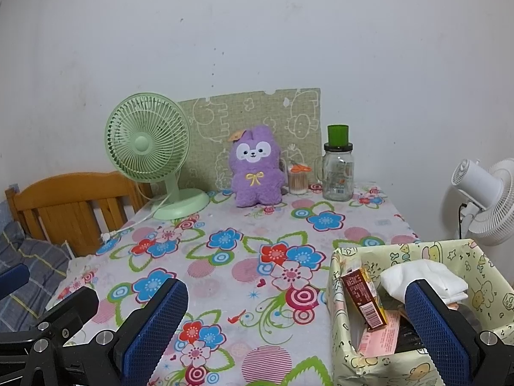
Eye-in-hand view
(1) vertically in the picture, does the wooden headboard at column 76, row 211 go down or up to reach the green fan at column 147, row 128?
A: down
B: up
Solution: B
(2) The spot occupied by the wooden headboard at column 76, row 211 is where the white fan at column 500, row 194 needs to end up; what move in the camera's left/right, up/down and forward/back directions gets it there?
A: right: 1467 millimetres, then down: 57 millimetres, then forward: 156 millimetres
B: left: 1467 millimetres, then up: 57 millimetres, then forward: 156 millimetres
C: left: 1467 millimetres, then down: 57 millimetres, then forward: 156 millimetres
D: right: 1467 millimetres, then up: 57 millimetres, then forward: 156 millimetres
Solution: C
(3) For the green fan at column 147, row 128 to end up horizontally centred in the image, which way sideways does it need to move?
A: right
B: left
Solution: A
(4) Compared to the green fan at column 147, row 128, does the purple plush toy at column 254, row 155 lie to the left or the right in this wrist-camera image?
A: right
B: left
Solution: A
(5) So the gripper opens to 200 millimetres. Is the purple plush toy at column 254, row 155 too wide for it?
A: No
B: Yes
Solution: A
